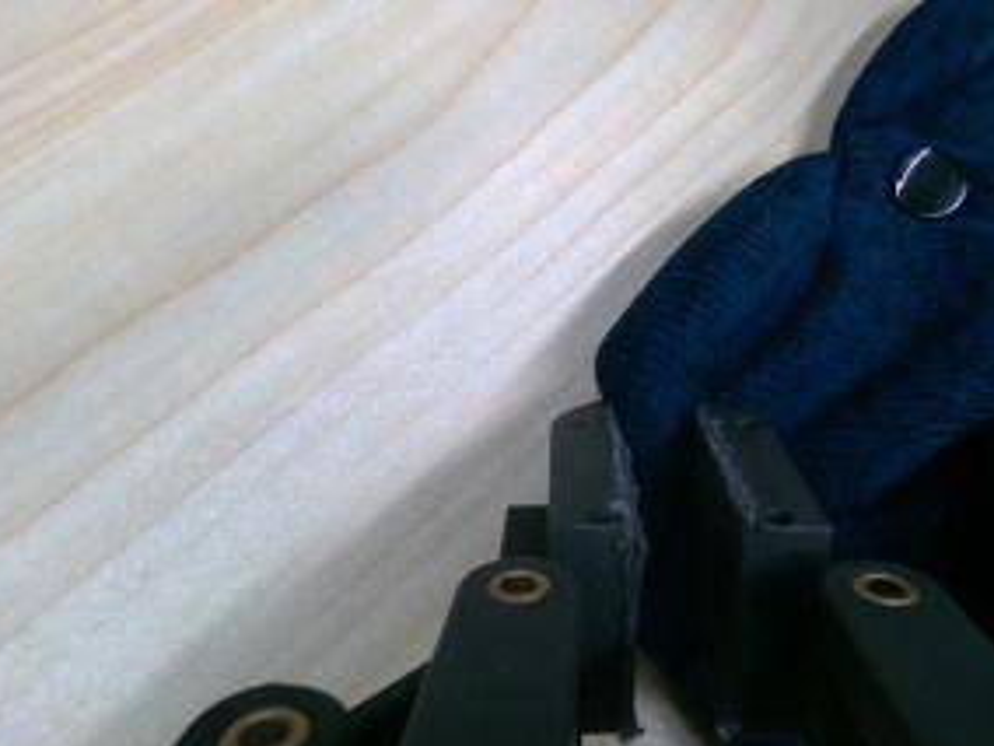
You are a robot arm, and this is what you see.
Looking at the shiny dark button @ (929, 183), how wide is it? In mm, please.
approximately 10 mm
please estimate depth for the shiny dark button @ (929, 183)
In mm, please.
approximately 107 mm
